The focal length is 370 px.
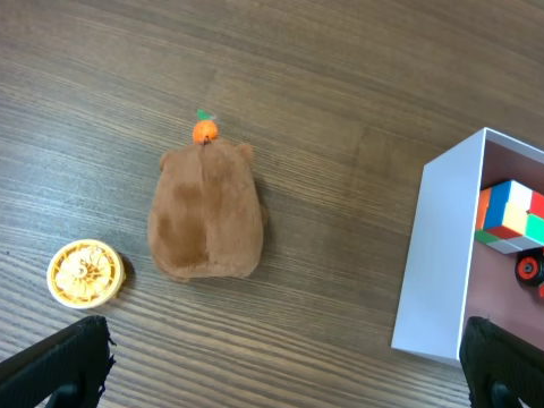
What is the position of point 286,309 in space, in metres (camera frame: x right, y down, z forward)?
(0.013, 0.092, 0.319)

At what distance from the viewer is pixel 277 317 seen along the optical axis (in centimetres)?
31.6

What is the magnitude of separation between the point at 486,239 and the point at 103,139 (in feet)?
1.24

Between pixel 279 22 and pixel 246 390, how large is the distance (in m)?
0.37

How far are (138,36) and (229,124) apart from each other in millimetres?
125

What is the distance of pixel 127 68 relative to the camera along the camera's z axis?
35.3cm

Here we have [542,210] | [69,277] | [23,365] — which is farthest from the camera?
[542,210]

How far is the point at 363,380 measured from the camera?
1.032 ft

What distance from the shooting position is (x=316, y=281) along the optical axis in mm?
331

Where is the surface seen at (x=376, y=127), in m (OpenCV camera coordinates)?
(0.112, -0.081, 0.387)

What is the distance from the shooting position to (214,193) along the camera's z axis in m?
0.26

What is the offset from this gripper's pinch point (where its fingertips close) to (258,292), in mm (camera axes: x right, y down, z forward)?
(-14, 43, 224)

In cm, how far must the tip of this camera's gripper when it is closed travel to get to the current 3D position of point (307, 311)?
23.7

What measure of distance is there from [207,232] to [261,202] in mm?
99

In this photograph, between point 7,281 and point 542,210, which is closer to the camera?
point 7,281

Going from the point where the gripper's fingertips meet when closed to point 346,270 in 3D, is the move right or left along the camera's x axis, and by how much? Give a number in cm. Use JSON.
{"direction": "right", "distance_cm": 6.6}

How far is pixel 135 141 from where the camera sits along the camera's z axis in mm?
335

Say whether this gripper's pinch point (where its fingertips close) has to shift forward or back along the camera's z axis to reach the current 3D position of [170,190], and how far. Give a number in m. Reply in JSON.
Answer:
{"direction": "forward", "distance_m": 0.163}

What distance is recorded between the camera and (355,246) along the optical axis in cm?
34.7

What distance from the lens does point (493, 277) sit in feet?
1.19

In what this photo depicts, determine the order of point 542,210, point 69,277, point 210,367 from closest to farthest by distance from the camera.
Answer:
1. point 69,277
2. point 210,367
3. point 542,210

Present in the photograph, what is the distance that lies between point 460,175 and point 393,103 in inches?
5.02

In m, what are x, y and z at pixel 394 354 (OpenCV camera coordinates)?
(0.111, 0.136, 0.326)

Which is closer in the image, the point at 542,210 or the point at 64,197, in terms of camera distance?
the point at 64,197

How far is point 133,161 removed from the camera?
33.0 cm

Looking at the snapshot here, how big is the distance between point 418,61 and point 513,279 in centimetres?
26.3
